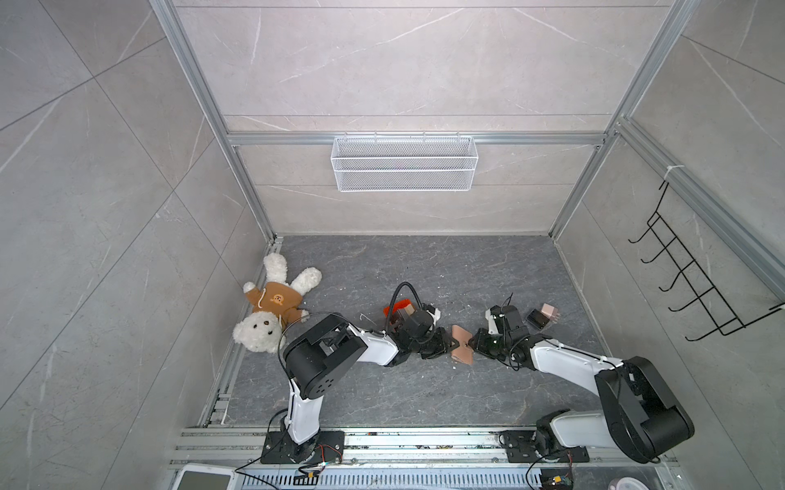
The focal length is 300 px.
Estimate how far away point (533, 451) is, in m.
0.739
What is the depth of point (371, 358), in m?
0.621
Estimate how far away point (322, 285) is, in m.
1.070
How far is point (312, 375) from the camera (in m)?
0.487
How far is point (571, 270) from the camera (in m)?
1.185
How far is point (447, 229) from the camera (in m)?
1.261
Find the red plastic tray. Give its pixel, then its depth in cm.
(400, 305), 97.9 cm
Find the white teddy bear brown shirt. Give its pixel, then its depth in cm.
(281, 307), 93.1 cm
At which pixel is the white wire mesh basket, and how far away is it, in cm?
(456, 173), 100.5 cm
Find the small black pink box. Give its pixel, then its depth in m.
(539, 319), 0.960 m
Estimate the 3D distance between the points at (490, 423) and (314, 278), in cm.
68.4
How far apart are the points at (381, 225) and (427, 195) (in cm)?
23.3
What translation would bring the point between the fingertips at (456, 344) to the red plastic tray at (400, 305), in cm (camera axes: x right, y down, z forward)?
-16.9, -10.3, 9.0
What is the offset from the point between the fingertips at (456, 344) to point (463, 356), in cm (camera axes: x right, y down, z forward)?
2.0, 3.5, 0.4
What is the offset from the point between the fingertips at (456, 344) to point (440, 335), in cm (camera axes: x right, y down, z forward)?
-6.0, -4.7, -7.3
